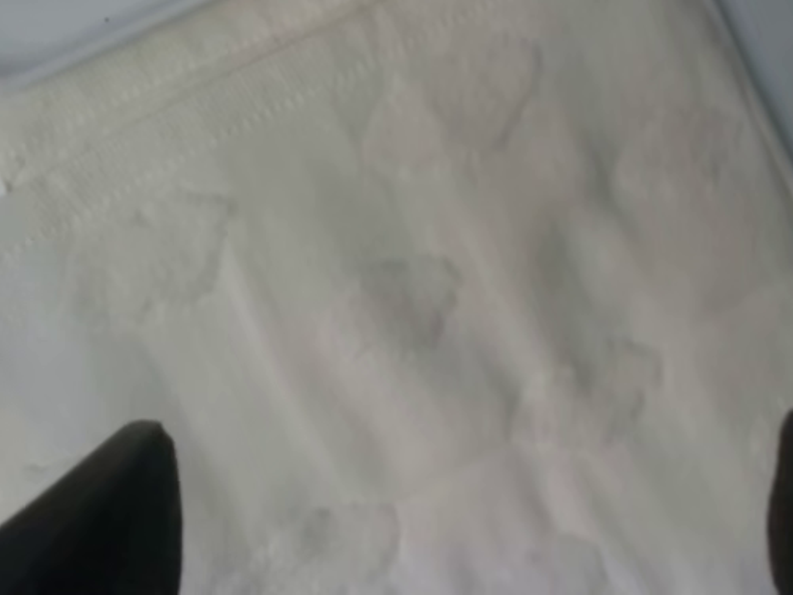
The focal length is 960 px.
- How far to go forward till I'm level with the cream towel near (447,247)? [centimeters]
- Still 11.8 cm.
